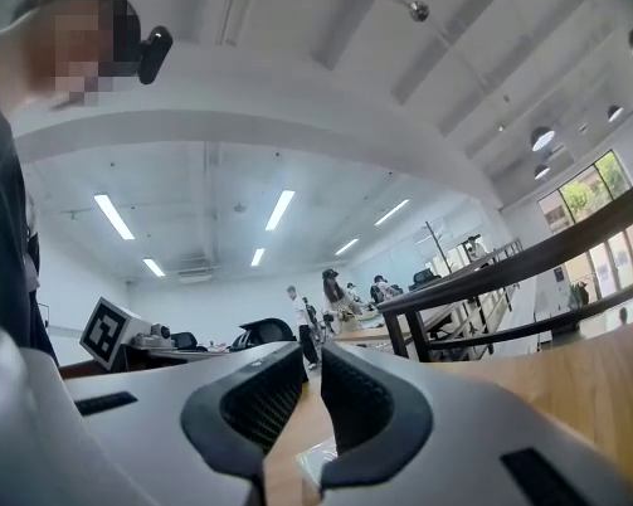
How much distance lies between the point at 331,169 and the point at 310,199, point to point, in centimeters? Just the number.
97.9
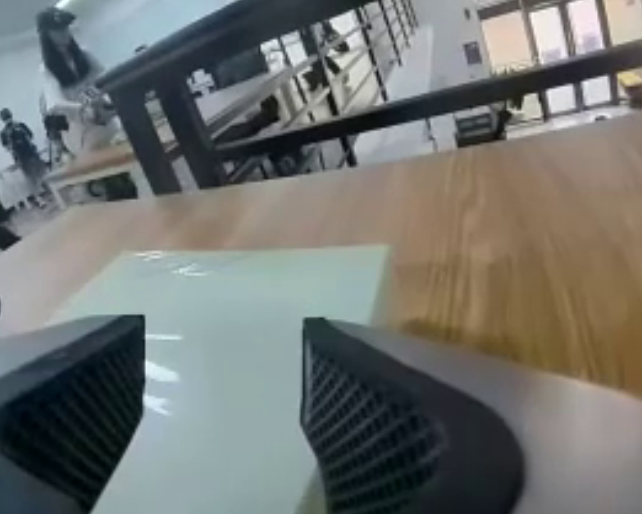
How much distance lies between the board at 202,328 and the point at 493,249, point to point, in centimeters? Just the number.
21.4
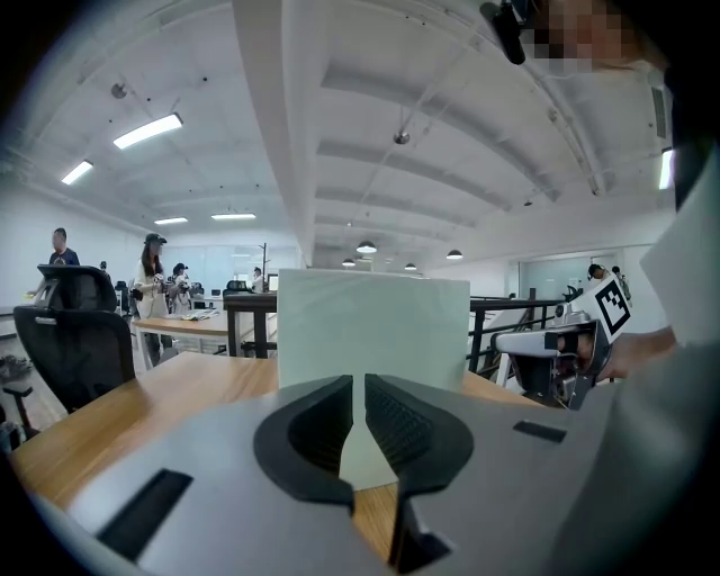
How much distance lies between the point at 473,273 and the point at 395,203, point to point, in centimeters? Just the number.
384.1
